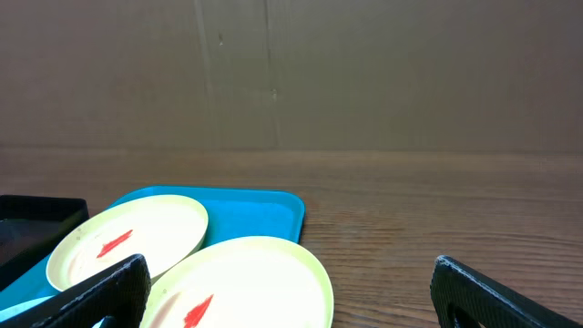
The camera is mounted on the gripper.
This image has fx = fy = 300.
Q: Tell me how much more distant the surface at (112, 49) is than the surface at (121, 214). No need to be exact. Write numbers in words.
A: Eight inches.
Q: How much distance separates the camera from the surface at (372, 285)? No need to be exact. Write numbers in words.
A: Twelve inches.
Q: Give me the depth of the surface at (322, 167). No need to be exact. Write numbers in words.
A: Twenty-two inches.
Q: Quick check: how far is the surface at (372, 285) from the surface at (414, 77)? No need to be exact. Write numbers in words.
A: Sixteen inches.
